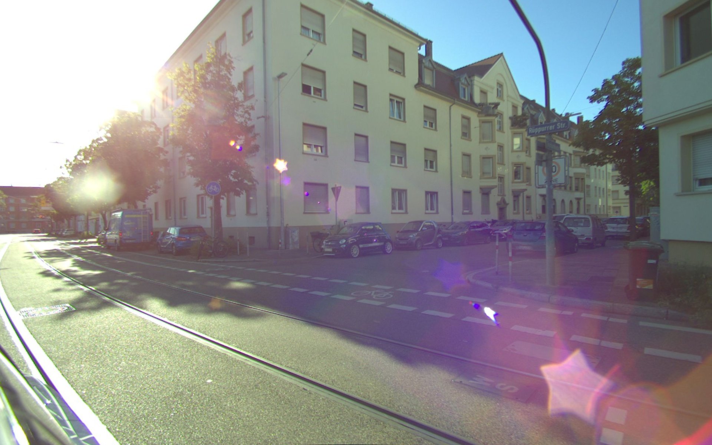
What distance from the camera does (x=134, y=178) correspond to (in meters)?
27.7

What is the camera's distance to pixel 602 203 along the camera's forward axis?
206 ft

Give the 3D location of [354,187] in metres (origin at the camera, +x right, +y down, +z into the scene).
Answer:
(0.24, -1.99, 22.70)

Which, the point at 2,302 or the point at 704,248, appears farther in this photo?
the point at 704,248

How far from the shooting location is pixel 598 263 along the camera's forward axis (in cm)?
1125

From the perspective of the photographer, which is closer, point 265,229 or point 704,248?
point 704,248

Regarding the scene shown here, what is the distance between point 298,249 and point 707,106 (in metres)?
15.9

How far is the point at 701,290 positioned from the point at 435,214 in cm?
2291

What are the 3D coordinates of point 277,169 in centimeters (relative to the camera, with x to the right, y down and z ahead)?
(-372, -258, 1896)

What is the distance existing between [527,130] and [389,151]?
1775cm

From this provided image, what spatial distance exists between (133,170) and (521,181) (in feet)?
116

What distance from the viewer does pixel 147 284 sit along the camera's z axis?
9717 millimetres

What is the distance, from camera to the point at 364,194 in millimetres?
23505

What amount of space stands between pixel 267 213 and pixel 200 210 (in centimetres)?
1027

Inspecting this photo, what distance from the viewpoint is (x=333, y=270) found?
1148cm

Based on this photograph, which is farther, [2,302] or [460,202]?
[460,202]

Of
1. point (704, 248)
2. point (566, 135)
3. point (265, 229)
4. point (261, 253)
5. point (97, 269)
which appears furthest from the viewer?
point (566, 135)

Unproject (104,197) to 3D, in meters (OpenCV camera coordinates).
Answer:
(-25.04, -2.35, 37.68)

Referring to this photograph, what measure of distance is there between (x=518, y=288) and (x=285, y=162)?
1435 centimetres

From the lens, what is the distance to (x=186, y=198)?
93.5ft

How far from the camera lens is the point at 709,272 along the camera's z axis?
20.6ft

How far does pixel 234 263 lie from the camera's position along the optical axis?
1496 cm

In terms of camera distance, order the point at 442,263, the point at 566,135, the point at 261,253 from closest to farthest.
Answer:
the point at 442,263 < the point at 261,253 < the point at 566,135
